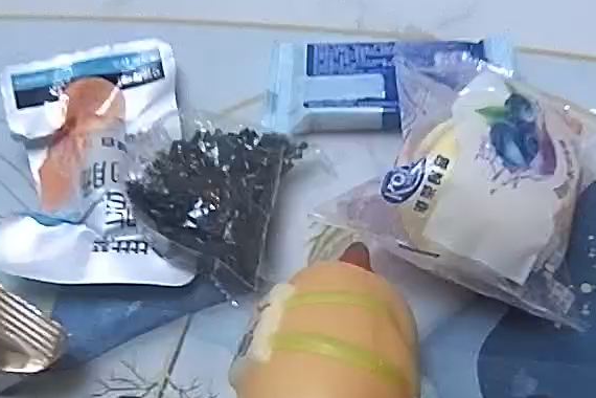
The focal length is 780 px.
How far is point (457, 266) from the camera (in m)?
0.222
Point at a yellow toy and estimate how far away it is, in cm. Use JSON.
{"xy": [327, 361], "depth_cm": 17.9}
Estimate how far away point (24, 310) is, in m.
0.221
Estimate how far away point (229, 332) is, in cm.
24.1
